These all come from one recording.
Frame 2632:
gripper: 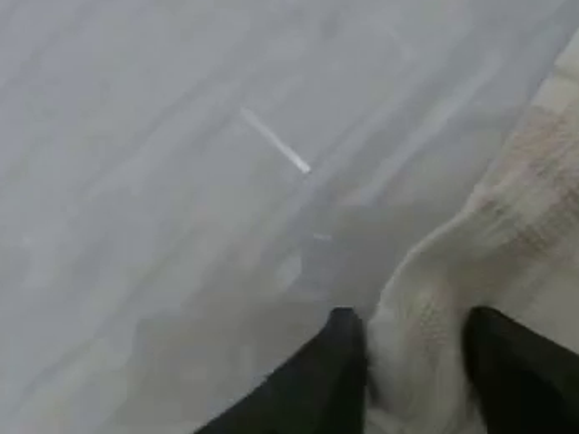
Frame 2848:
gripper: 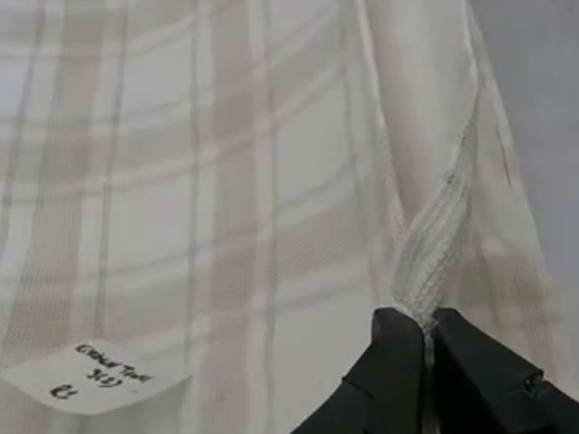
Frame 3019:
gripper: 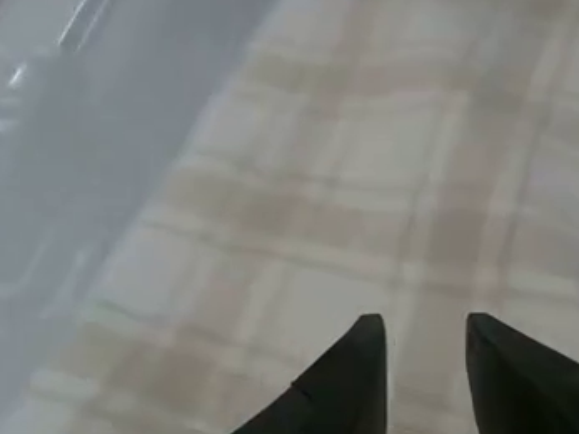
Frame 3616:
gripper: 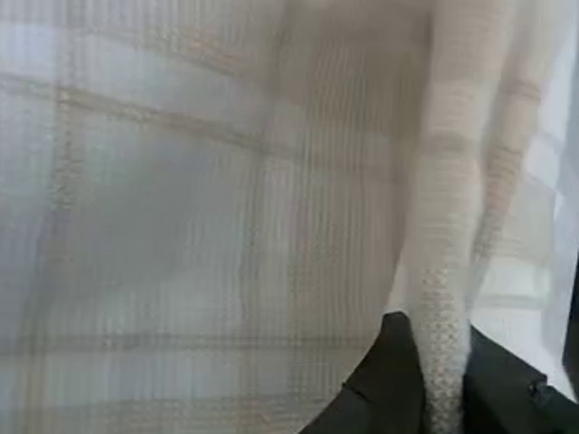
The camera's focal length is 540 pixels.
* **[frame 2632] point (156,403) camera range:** 0.109 meters
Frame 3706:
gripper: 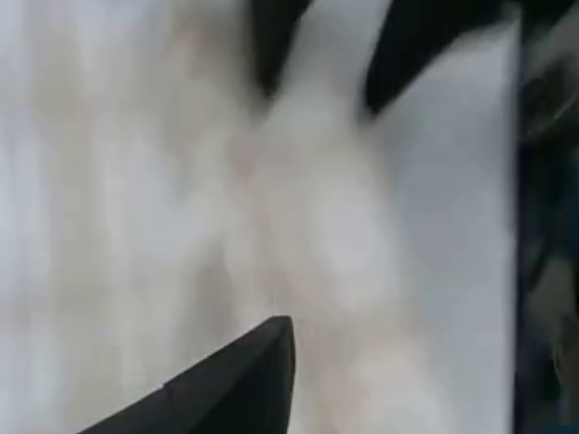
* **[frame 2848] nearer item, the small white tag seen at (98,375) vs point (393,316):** point (393,316)
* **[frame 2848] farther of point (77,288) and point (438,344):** point (77,288)
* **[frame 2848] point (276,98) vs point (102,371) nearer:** point (102,371)
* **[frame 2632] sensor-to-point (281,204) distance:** 0.107 meters
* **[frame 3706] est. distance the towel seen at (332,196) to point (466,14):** 0.110 meters
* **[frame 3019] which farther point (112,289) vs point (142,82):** point (142,82)
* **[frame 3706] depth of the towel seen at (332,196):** 0.276 meters
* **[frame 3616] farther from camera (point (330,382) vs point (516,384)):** point (330,382)
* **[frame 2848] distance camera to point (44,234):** 0.248 meters
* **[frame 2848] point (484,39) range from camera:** 0.304 meters
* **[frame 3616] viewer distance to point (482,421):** 0.061 meters
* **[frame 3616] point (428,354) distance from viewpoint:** 0.080 meters
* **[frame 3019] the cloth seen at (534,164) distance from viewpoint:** 0.220 meters
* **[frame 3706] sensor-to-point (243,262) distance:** 0.248 meters
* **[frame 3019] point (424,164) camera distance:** 0.234 meters
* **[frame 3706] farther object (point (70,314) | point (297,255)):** point (297,255)
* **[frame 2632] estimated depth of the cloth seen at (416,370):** 0.096 meters
